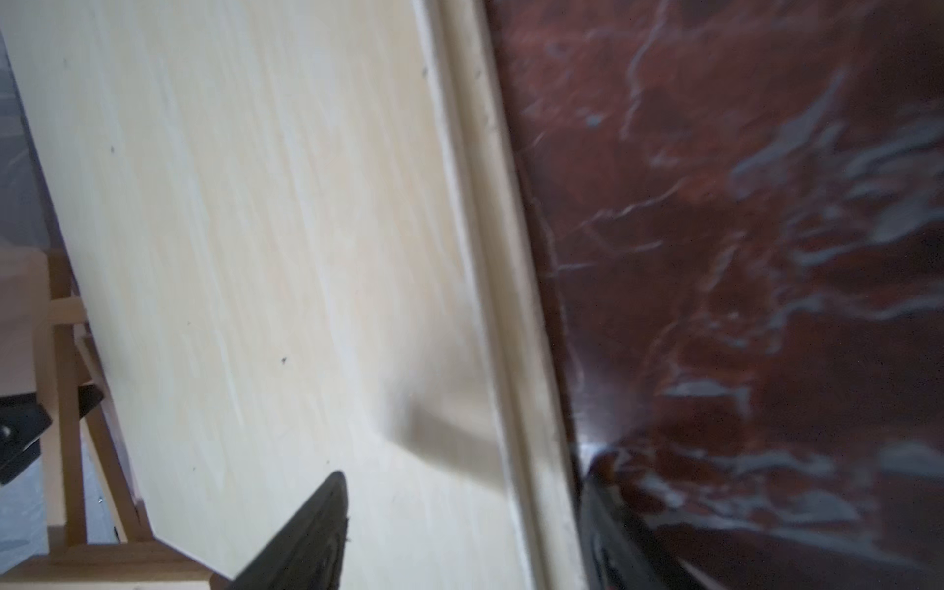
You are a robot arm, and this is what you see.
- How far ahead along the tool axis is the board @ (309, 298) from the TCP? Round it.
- 0.04 metres
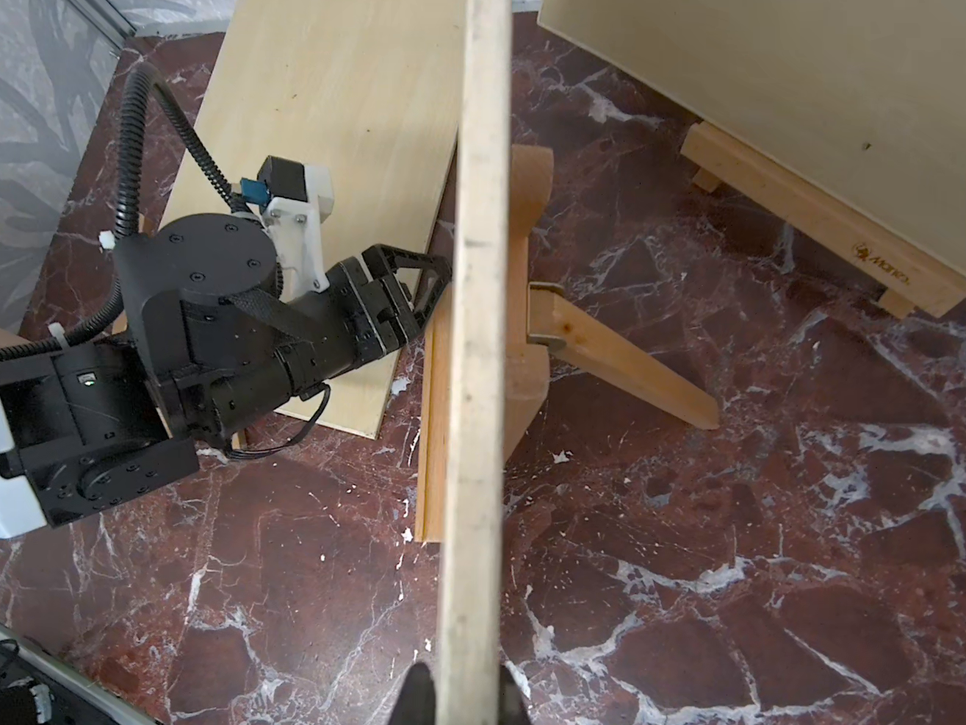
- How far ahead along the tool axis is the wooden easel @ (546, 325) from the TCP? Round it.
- 0.14 metres
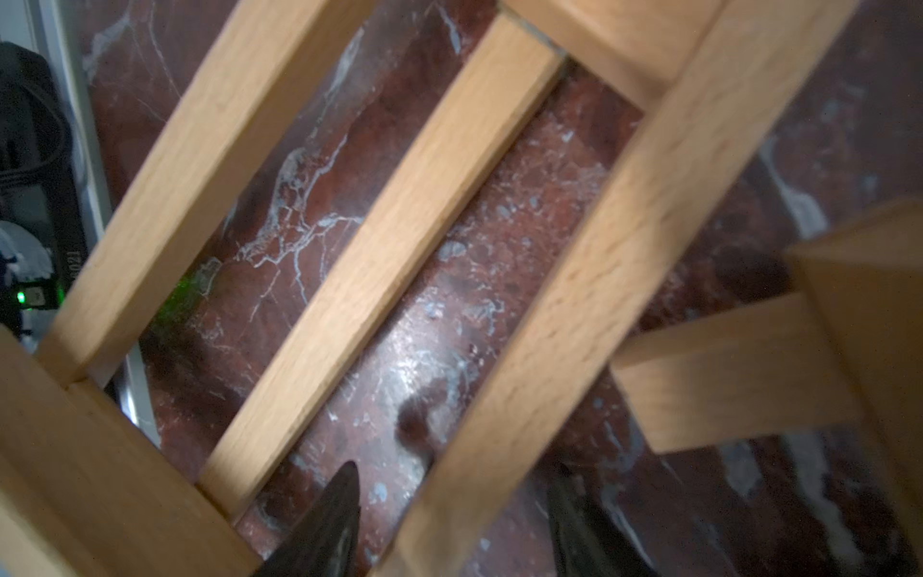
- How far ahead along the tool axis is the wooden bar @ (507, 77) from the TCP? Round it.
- 0.03 metres
